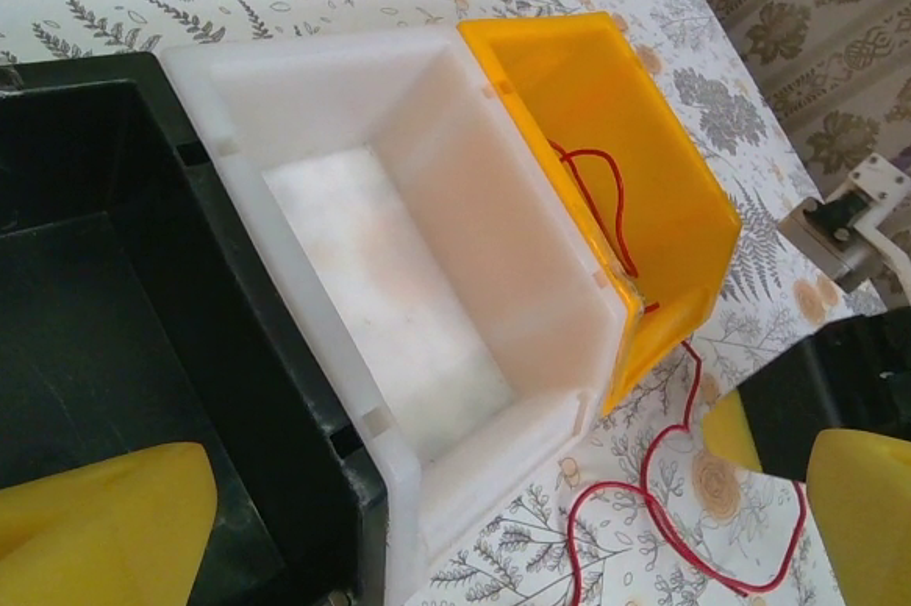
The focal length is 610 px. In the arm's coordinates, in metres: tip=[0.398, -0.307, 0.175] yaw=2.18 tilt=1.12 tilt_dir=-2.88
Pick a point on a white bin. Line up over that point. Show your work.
White bin: at (461, 317)
Spot straight below the gripper: (250, 552)
Error right in the image ≈ 0.077 m
Error up in the image ≈ 0.103 m
Image right, in the arm's axes = (cos(yaw), sin(yaw)) = (cos(2.18), sin(2.18)) = (-0.572, 0.820)
Image up, in the arm's axes = (-sin(yaw), cos(yaw)) = (-0.820, -0.572)
Move = error right · image right + error up · image up = 0.077 · (-0.572, 0.820) + 0.103 · (-0.820, -0.572) = (-0.129, 0.004) m
New position = tip + move = (0.398, -0.307) + (-0.129, 0.004) = (0.269, -0.303) m
Distance to move = √((-0.129)² + 0.004²) = 0.129 m
Lined up already (within 0.02 m)? 0.129 ≥ 0.02, so no
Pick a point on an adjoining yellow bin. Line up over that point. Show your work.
Adjoining yellow bin: at (569, 78)
Spot straight below the gripper: (250, 552)
Error right in the image ≈ 0.115 m
Error up in the image ≈ 0.242 m
Image right, in the arm's axes = (cos(yaw), sin(yaw)) = (cos(2.18), sin(2.18)) = (-0.572, 0.820)
Image up, in the arm's axes = (-sin(yaw), cos(yaw)) = (-0.820, -0.572)
Move = error right · image right + error up · image up = 0.115 · (-0.572, 0.820) + 0.242 · (-0.820, -0.572) = (-0.264, -0.044) m
New position = tip + move = (0.398, -0.307) + (-0.264, -0.044) = (0.134, -0.351) m
Distance to move = √((-0.264)² + (-0.044)²) = 0.268 m
Lined up already (within 0.02 m)? 0.268 ≥ 0.02, so no
